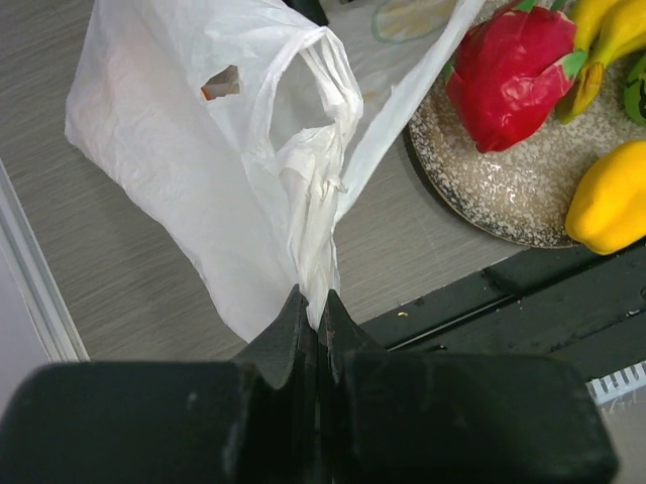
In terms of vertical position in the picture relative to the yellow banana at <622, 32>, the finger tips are further down.
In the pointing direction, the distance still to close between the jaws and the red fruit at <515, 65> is 20.6 cm.
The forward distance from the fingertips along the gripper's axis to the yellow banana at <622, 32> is 25.7 cm.
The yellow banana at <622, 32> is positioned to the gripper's right.
